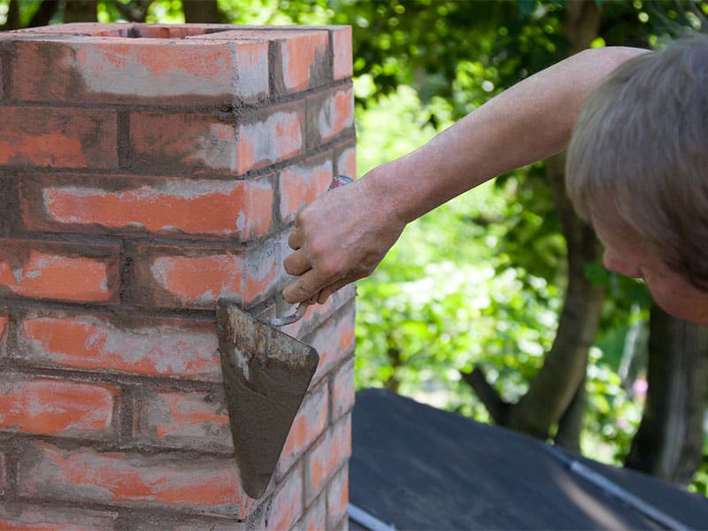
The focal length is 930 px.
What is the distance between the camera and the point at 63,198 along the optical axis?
133 centimetres

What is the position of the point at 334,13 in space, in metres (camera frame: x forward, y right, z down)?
(5.70, -0.12, -1.55)

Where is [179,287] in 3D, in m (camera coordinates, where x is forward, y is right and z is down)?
(1.33, -0.25, 0.03)

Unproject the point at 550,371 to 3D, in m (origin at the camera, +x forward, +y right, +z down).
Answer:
(5.27, 1.12, 0.60)

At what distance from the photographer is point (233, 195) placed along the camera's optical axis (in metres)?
1.29

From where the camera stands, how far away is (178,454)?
4.57 ft

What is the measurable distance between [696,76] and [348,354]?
1041 mm

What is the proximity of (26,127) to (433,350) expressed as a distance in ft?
19.4

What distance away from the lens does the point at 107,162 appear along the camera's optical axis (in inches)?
51.7

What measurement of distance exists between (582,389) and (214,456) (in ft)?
15.6

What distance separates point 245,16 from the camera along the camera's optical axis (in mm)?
6363

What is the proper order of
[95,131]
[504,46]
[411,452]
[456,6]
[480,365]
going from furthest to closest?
[480,365], [456,6], [504,46], [411,452], [95,131]

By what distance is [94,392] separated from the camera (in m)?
1.39

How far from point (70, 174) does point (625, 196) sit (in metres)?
0.78

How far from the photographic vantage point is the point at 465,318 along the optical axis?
6.71 meters

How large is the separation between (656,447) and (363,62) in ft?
9.00

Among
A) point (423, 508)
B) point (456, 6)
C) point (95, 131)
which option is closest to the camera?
point (95, 131)

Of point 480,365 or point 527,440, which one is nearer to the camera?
point 527,440

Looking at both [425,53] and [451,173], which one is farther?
[425,53]

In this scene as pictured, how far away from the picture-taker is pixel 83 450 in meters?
1.41

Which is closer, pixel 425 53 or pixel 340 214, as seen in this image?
pixel 340 214

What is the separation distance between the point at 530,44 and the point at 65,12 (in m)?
2.12

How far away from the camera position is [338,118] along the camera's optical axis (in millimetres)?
1656
